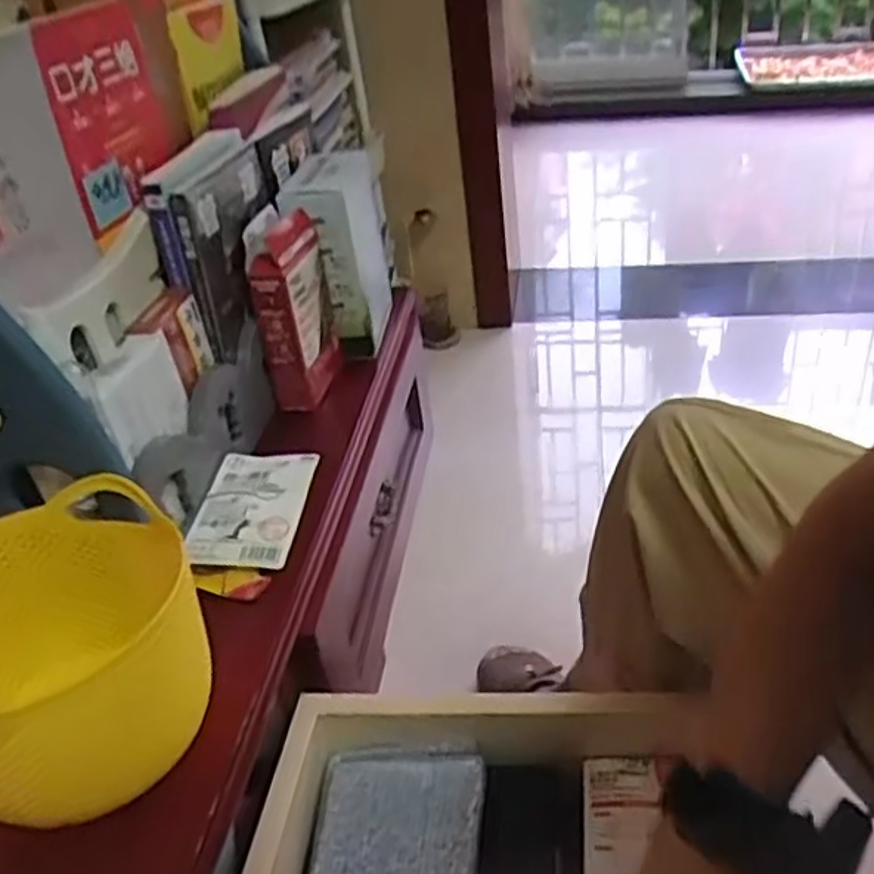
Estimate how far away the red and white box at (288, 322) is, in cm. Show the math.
Edge pixels: (275, 220), (313, 410)
True span ~ 19.5 cm
Span in the image = sqrt((313 - 275)**2 + (410 - 220)**2) = 194 px
Focal length ~ 840 px
Distance = focal length * true span / span in the image = 840 * 19.5 / 194 = 84.4 cm
